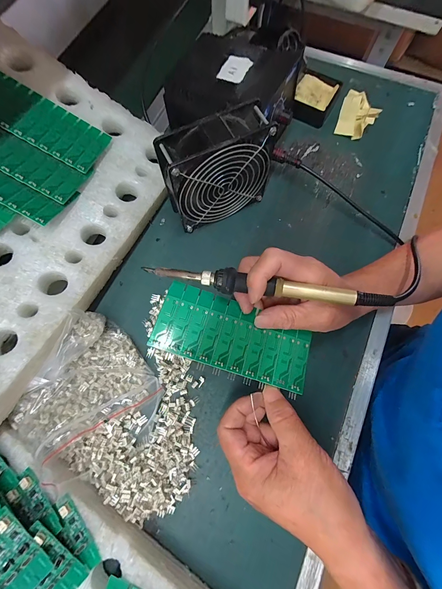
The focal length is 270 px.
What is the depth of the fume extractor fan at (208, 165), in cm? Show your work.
Edges: (160, 171), (278, 125)
Physical size ~ 14.6 cm
Size in the image = sqrt((278 - 160)**2 + (171 - 125)**2) = 127 px
Depth = focal length * physical size / size in the image = 270 * 14.6 / 127 = 31.0 cm
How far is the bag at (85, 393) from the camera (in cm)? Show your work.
Edges: (19, 438), (142, 357)
Physical size ~ 15.3 cm
Size in the image = sqrt((142 - 19)**2 + (438 - 357)**2) = 147 px
Depth = focal length * physical size / size in the image = 270 * 15.3 / 147 = 28.1 cm
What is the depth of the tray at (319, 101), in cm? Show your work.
Edges: (323, 75), (302, 122)
Physical size ~ 7.7 cm
Size in the image = sqrt((323 - 302)**2 + (122 - 75)**2) = 51 px
Depth = focal length * physical size / size in the image = 270 * 7.7 / 51 = 40.8 cm
